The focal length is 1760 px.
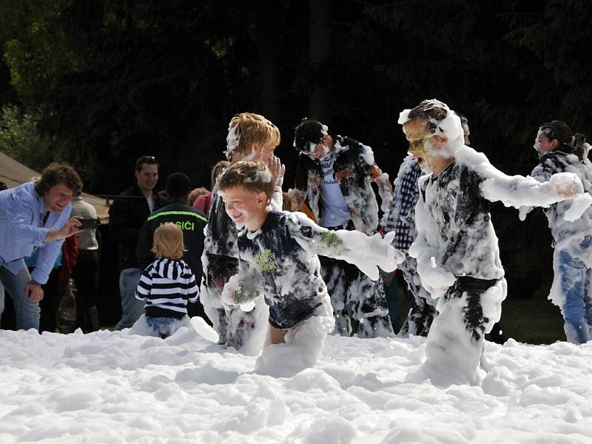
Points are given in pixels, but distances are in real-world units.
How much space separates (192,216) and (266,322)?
13.0 feet

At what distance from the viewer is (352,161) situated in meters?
15.3

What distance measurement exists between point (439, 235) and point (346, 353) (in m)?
2.55

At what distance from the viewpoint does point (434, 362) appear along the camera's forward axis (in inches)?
385

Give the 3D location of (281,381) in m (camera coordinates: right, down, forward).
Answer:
(-0.07, 0.82, 9.07)

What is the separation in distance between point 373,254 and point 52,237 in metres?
5.38

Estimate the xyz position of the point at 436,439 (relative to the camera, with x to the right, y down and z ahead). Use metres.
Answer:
(0.54, 0.83, 6.77)

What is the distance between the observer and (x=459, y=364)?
968 cm

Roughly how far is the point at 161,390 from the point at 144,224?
761 centimetres

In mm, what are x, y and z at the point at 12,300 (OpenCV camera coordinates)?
(-2767, 768, 17202)

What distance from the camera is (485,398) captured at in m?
8.59

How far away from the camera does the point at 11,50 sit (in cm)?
5173

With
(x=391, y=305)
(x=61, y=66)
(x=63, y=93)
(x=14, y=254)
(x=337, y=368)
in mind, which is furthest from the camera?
(x=61, y=66)

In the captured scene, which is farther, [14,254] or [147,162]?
[147,162]

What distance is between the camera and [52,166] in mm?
15159

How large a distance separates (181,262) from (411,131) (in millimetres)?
4272

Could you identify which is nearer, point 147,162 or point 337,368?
point 337,368

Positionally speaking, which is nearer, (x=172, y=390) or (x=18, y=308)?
(x=172, y=390)

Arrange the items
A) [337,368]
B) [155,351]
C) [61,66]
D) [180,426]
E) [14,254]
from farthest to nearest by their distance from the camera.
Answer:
[61,66] → [14,254] → [155,351] → [337,368] → [180,426]

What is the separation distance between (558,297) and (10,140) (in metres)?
45.5

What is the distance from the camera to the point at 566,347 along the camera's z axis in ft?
39.2

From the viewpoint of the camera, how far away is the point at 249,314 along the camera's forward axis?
38.9 feet

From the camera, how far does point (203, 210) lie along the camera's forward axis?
1740cm
